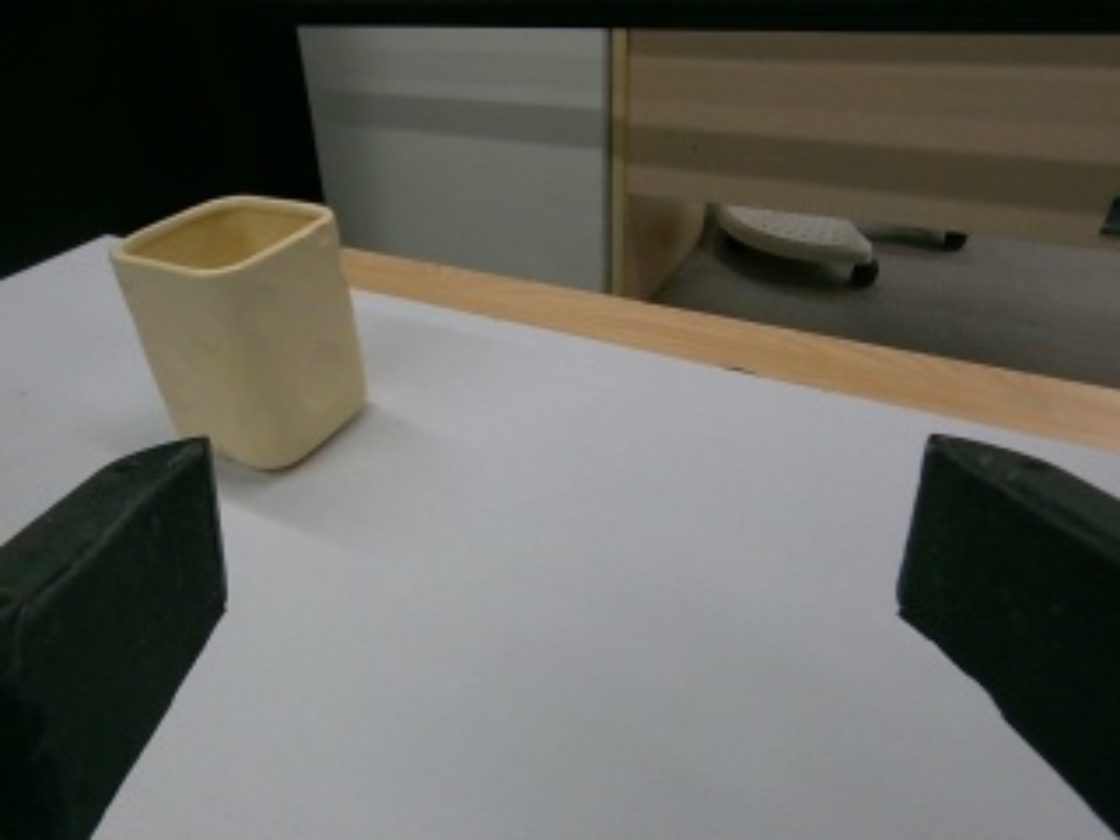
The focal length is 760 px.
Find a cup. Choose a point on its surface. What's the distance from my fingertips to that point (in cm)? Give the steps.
Where the fingertips would meet: pixel (551, 477), depth ≈ 11.2 cm
Cup: pixel (229, 271), depth ≈ 30.2 cm
Forward = object depth - fingertip depth = 30.2 - 11.2 = 19.0 cm
Right of the fingertips ≈ -11.3 cm
Down from the fingertips ≈ -6.8 cm
Straight-line distance = √(forward² + right² + down²) = √(19.0² + (-11.3)² + (-6.8)²) = 23.1 cm
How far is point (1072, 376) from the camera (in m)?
1.373
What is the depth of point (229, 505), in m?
0.350
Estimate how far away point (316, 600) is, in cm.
29.9
